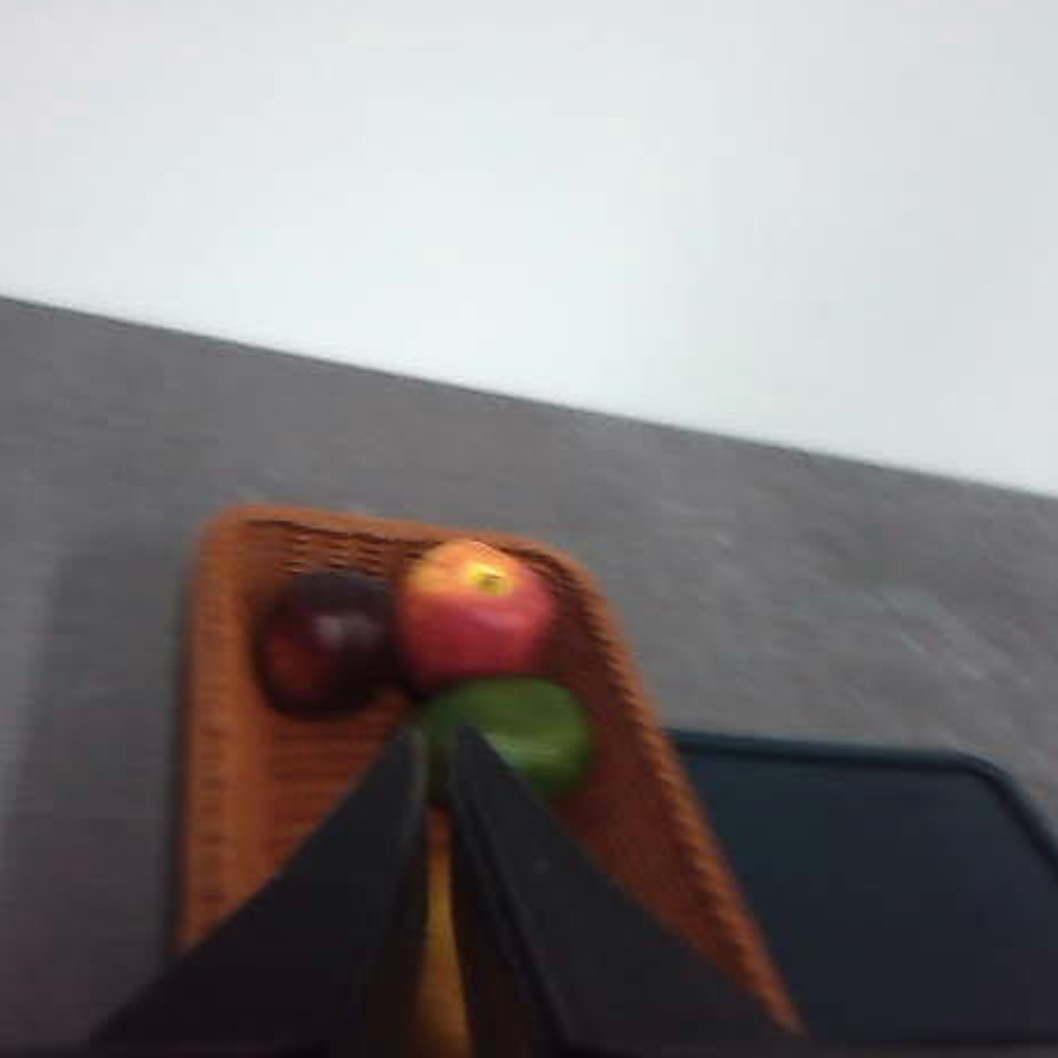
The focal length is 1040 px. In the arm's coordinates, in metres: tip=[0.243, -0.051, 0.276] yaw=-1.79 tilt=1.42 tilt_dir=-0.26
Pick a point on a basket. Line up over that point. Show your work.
Basket: pixel (229, 826)
Spot straight below the gripper: below the image
Offset right in the image ≈ -0.021 m
Offset up in the image ≈ 0.155 m
Image right, in the arm's axes = (cos(yaw), sin(yaw)) = (cos(-1.79), sin(-1.79)) = (-0.217, -0.976)
Image up, in the arm's axes = (-sin(yaw), cos(yaw)) = (0.976, -0.217)
Move = offset right × image right + offset up × image up = -0.021 × (-0.217, -0.976) + 0.155 × (0.976, -0.217) = (0.156, -0.013) m
Target = tip + move = (0.243, -0.051) + (0.156, -0.013) = (0.399, -0.064) m
Distance to move = √(0.156² + (-0.013)²) = 0.157 m
Lined up before moving (within 0.02 m)? 0.157 ≥ 0.02, so no
